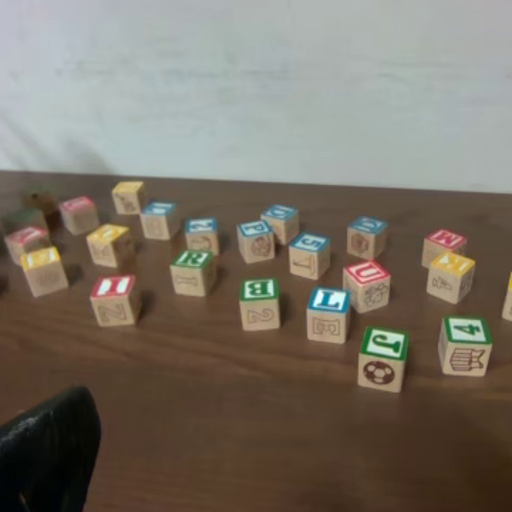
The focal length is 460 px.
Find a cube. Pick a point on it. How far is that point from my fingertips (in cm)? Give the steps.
Where the fingertips would meet: at (318, 423), depth ~ 9.5 cm
Cube: at (386, 343), depth ~ 31.5 cm
Ahead = object depth - fingertip depth = 31.5 - 9.5 = 22.0 cm
Right of the fingertips ~ 4.6 cm
Down from the fingertips ~ 2.6 cm
Straight-line distance = sqrt(ahead**2 + right**2 + down**2) = sqrt(22.0**2 + 4.6**2 + 2.6**2) = 22.6 cm
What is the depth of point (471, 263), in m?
0.396
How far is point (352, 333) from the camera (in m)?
0.369
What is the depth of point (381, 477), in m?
0.264
